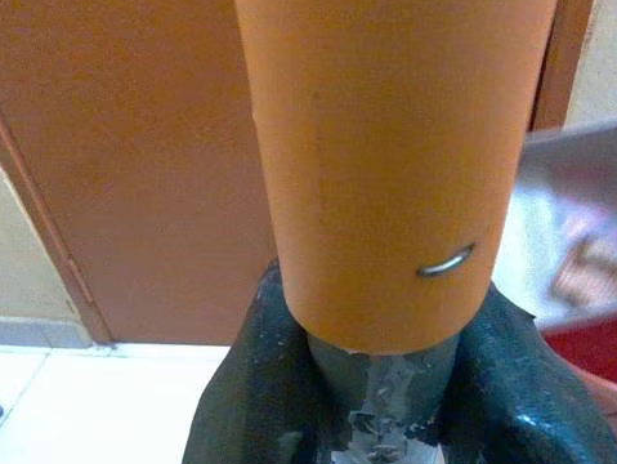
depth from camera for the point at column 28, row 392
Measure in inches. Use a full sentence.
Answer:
In camera coordinates, the point at column 28, row 392 has a depth of 39 inches.
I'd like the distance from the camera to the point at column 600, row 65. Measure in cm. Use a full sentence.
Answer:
The camera is separated from the point at column 600, row 65 by 64 centimeters.
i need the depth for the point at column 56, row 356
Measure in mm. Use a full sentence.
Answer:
From where the picture was taken, the point at column 56, row 356 is about 1062 millimeters away.
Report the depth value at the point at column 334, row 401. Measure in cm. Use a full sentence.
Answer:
From where the picture was taken, the point at column 334, row 401 is about 7 centimeters away.
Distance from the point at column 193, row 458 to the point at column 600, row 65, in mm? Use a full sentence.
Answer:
The straight-line distance between the point at column 600, row 65 and the point at column 193, row 458 is 724 millimeters.
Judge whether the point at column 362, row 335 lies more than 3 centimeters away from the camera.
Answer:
yes
